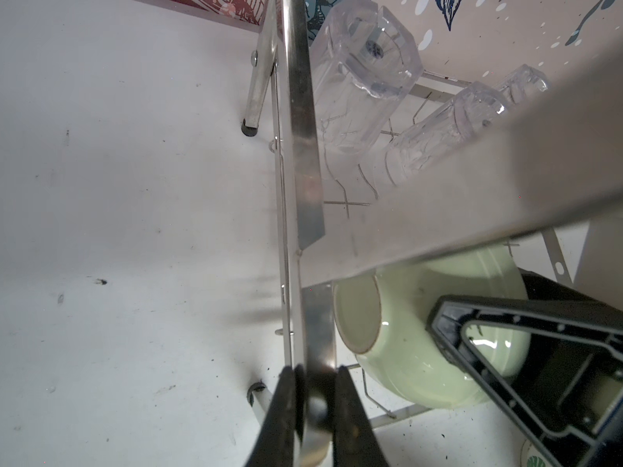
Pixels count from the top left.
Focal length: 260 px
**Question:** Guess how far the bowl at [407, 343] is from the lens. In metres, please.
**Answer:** 0.126 m.

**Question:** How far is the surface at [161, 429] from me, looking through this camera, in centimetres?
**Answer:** 18.6 cm.

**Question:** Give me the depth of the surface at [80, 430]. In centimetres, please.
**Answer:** 17.1 cm.

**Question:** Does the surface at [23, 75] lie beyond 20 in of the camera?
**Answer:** No.

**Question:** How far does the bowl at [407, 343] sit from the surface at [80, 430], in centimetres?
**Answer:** 20.9 cm.

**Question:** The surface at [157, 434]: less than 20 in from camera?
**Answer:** Yes.

